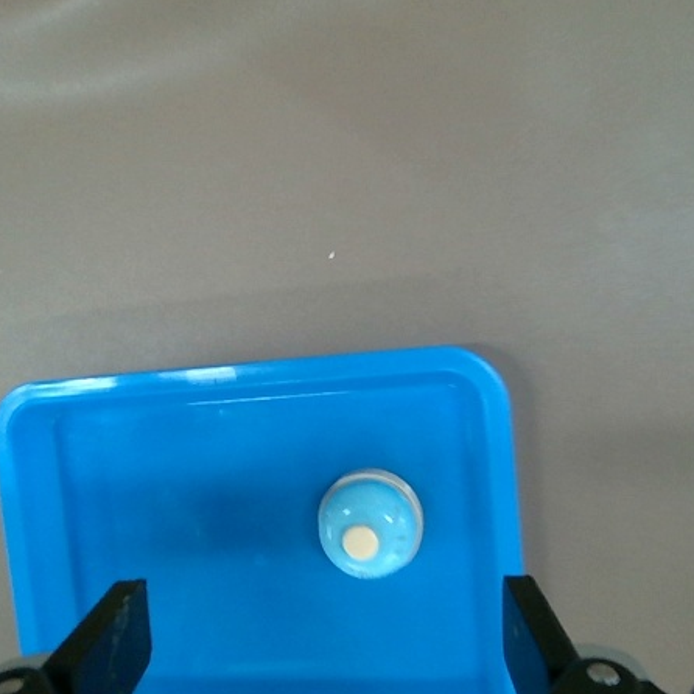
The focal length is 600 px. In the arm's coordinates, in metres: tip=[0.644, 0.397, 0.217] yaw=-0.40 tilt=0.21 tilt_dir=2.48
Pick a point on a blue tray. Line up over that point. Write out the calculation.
Blue tray: pixel (182, 480)
Going straight down, the gripper lands at: (412, 443)
Error right in the image ≈ -0.153 m
Error up in the image ≈ -0.028 m
Image right, in the arm's axes = (cos(yaw), sin(yaw)) = (cos(-0.40), sin(-0.40)) = (0.921, -0.389)
Image up, in the arm's axes = (-sin(yaw), cos(yaw)) = (0.389, 0.921)
Move = error right × image right + error up × image up = -0.153 × (0.921, -0.389) + (-0.028) × (0.389, 0.921) = (-0.152, 0.034) m
Target = tip + move = (0.644, 0.397) + (-0.152, 0.034) = (0.492, 0.431) m
Distance to move = √((-0.152)² + 0.034²) = 0.156 m
Lined up before moving (within 0.02 m)? 0.156 ≥ 0.02, so no
